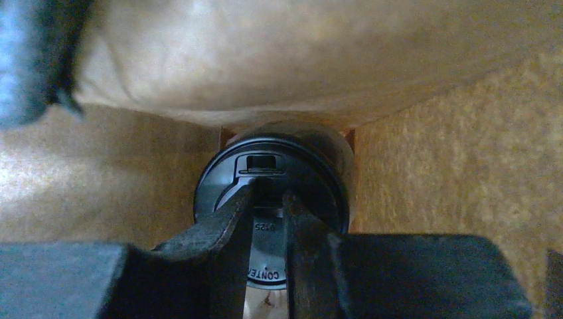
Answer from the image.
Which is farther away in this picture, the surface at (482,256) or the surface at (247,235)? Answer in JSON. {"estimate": "surface at (247,235)"}
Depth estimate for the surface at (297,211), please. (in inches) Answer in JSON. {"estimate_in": 4.2}
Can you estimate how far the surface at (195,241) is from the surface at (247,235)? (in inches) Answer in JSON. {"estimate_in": 2.3}
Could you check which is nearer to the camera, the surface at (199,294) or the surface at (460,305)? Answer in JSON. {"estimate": "surface at (460,305)"}
